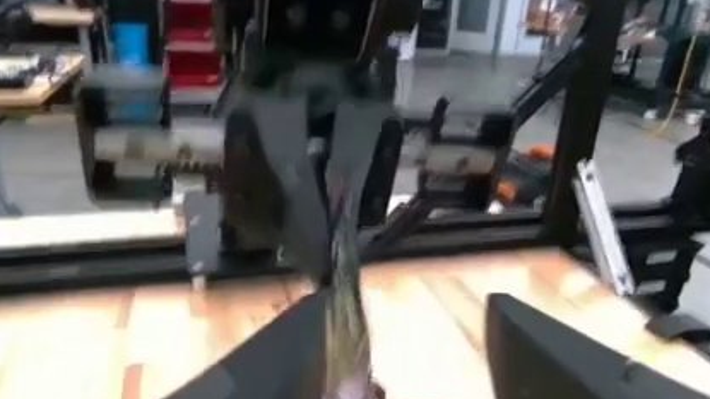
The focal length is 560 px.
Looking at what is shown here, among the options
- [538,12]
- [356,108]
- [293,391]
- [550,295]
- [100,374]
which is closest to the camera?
[293,391]

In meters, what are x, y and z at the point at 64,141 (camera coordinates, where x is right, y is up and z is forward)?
(-1.725, 0.343, 3.297)

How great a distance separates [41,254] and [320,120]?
425mm

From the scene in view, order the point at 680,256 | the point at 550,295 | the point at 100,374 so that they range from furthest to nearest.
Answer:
the point at 680,256 > the point at 550,295 > the point at 100,374

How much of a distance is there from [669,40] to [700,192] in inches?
202.75

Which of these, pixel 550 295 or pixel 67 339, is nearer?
pixel 67 339

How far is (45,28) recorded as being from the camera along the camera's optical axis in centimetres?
305.8

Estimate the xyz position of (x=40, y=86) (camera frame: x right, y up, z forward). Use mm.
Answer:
(-894, 320, 1584)

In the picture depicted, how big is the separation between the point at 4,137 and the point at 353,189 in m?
3.717

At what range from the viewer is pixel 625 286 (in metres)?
0.571

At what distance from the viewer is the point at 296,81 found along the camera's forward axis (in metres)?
0.233

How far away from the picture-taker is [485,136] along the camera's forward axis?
10.08 inches

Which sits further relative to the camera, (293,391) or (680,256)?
(680,256)

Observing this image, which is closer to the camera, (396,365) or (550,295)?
(396,365)

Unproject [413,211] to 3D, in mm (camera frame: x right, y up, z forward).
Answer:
(62, -13, 589)

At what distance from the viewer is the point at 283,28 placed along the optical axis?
0.754 ft

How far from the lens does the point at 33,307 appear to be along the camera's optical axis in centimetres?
48.1

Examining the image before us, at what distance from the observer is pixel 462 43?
5271mm

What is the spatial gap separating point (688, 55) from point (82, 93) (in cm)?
573.4

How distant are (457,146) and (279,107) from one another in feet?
0.286

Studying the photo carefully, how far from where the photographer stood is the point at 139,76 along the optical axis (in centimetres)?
21.9

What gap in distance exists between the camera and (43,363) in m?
0.415

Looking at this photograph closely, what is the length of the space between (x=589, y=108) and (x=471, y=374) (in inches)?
13.09
